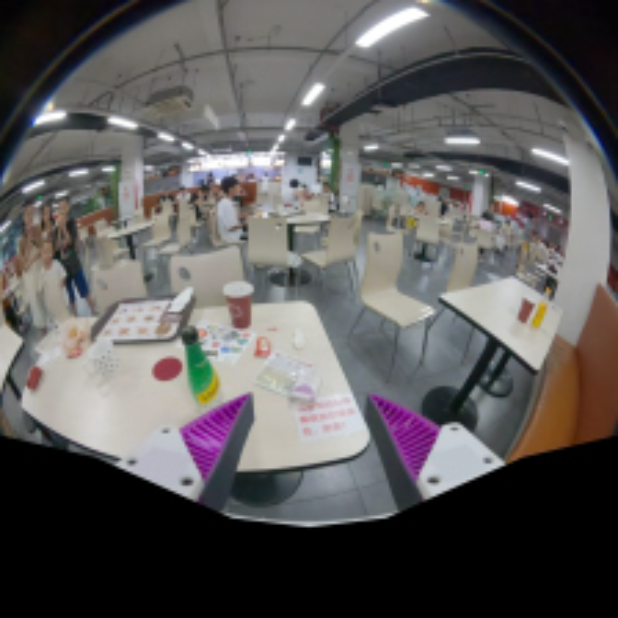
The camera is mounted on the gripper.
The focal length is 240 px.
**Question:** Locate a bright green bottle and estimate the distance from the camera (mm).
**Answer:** (x=202, y=373), 437 mm

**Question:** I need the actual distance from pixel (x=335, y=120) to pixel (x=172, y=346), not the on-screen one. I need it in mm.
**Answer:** 6589 mm.

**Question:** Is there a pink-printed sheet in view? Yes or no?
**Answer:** Yes.

